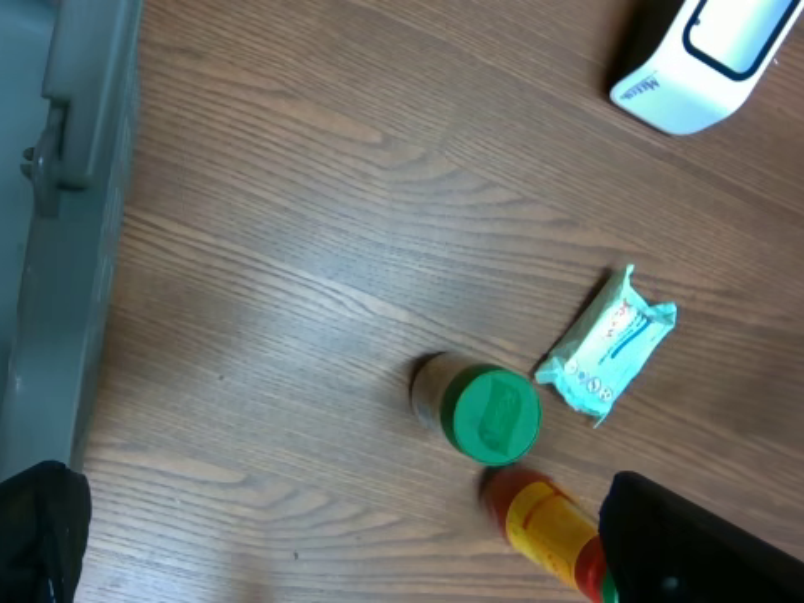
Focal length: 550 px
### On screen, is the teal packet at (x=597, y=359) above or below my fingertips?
Above.

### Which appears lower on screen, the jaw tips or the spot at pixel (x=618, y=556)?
The spot at pixel (x=618, y=556).

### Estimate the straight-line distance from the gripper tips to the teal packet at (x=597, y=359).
16.0 inches.

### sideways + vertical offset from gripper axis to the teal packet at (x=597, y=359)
Right: 8.2 inches, down: 6.4 inches.

